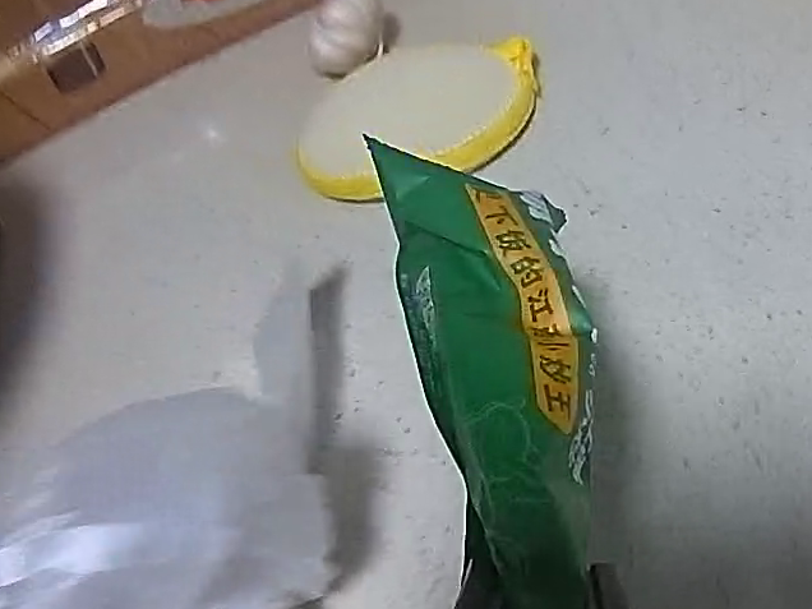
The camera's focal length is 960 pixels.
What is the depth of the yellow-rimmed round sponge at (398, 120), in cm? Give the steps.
Physical size ≈ 11.3 cm
Endpoints: (294, 152), (538, 78)
Size in the image = √((538 - 294)² + (152 - 78)²) = 255 px
Depth = focal length × physical size / size in the image = 960 × 11.3 / 255 = 42.5 cm
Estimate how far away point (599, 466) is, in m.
0.27
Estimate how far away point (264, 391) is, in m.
0.33
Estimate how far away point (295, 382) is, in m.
0.33
